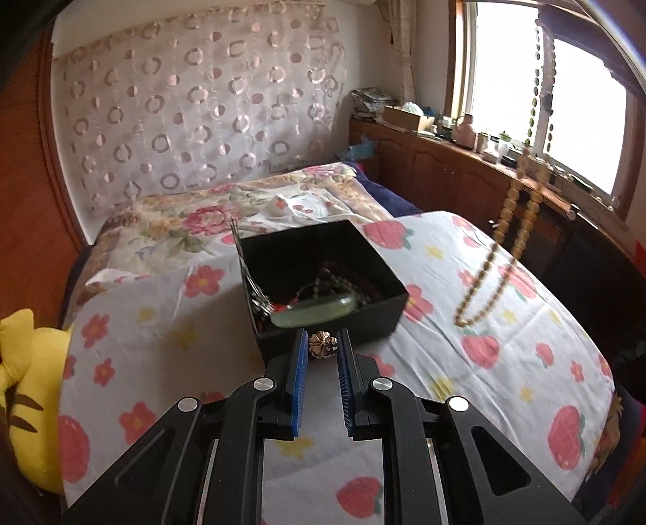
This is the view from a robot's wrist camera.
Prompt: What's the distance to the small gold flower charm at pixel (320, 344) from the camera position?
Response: 0.12 m

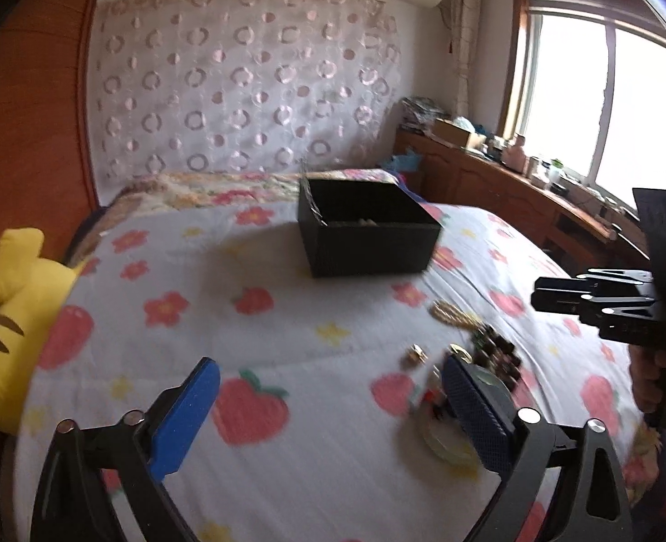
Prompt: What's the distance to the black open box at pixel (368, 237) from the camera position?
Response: 0.25 m

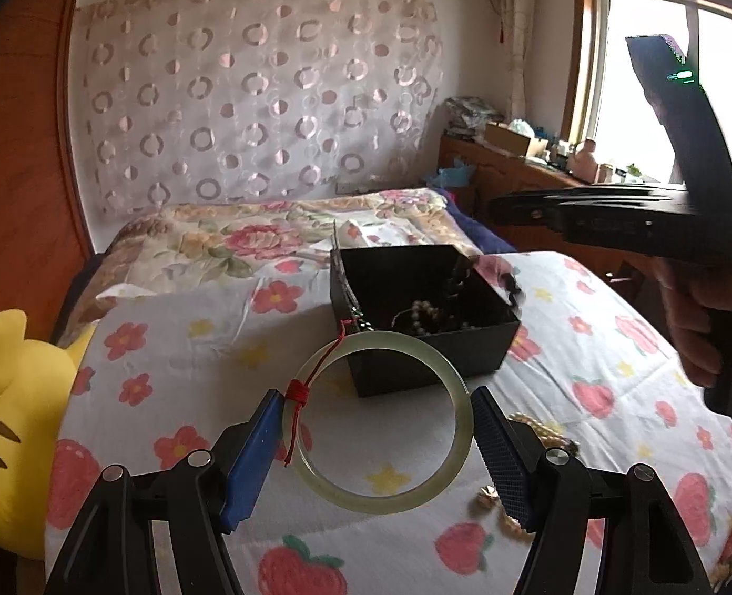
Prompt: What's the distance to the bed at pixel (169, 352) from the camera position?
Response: 0.25 m

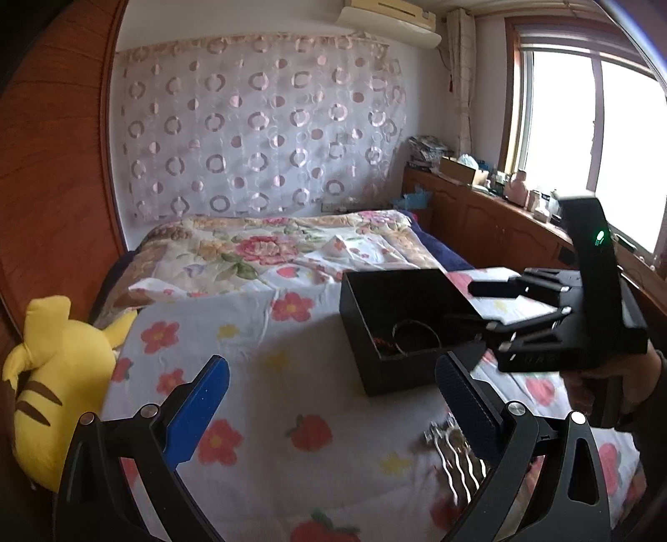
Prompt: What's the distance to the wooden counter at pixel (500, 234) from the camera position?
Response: 1.30 m

